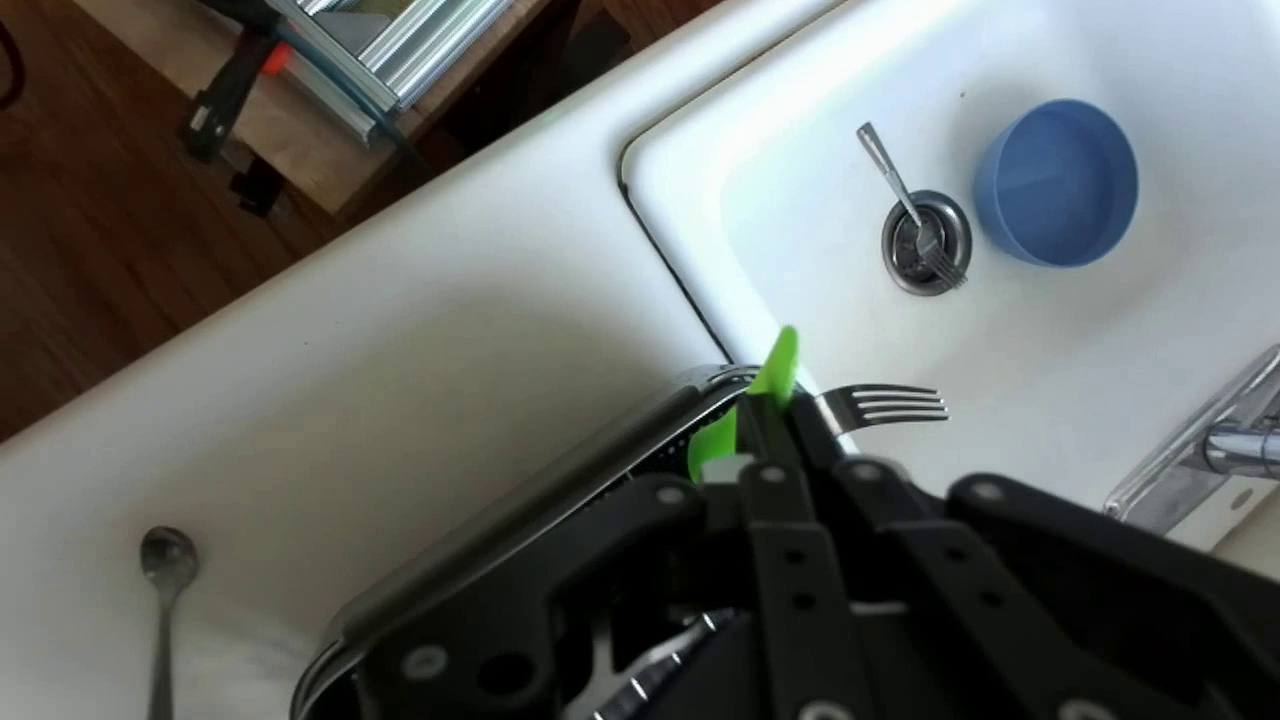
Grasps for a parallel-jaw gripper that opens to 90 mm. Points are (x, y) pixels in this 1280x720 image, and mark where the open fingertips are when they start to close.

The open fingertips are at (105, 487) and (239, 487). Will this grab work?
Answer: No

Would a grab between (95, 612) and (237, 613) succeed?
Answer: No

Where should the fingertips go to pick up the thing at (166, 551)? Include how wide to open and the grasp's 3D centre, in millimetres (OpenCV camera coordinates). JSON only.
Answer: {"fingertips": [[125, 554], [218, 559]], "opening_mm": 50, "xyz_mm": [-280, 115, 436]}

